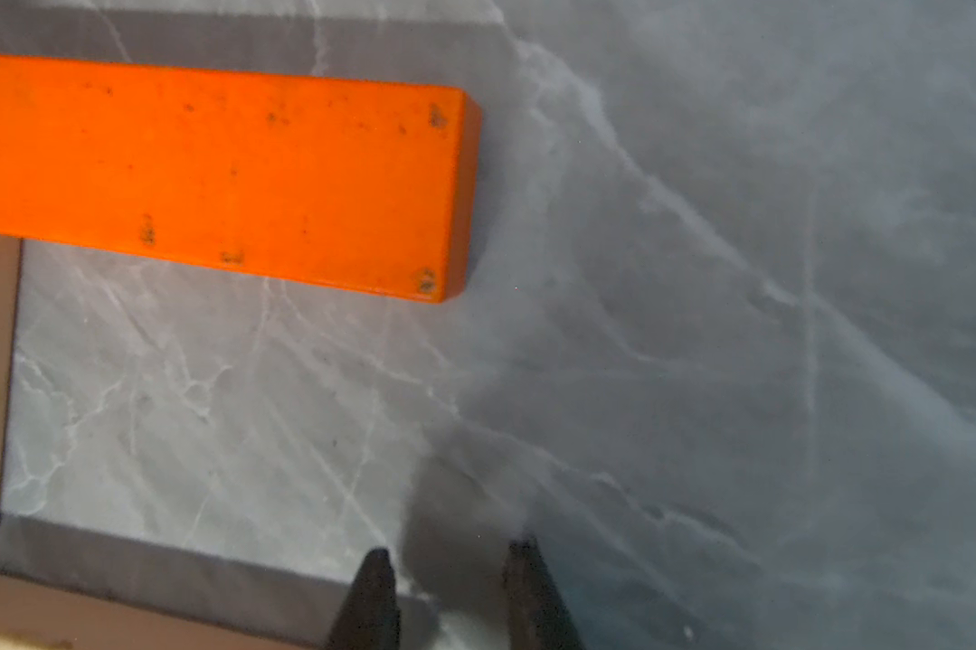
> Compute the distance from the fingertips to the orange bar at pixel (x=213, y=174). [centimeters] Leave out the unit.
7.1
